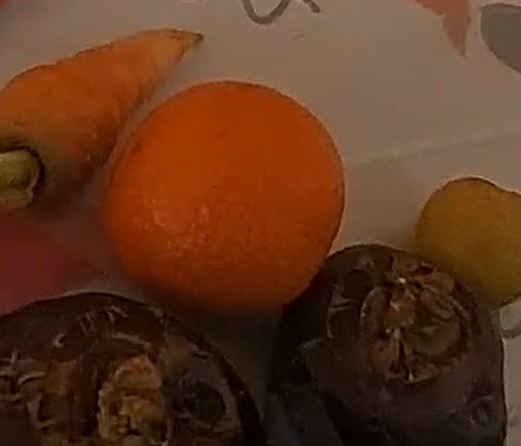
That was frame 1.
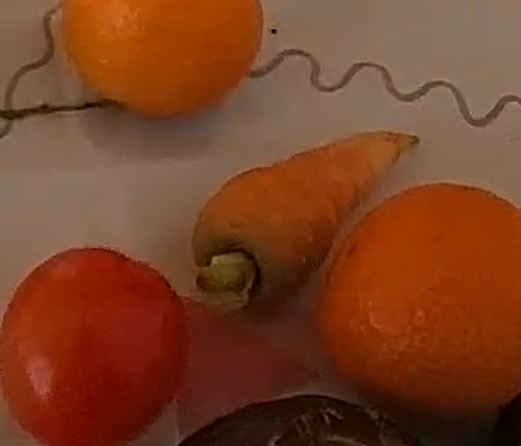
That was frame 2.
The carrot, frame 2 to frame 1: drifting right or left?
Left

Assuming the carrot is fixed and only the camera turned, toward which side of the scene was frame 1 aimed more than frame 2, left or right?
Right

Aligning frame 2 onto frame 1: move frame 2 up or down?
Up

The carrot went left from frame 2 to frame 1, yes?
Yes

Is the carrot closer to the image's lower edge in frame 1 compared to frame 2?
No

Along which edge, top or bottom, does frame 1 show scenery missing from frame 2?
Bottom

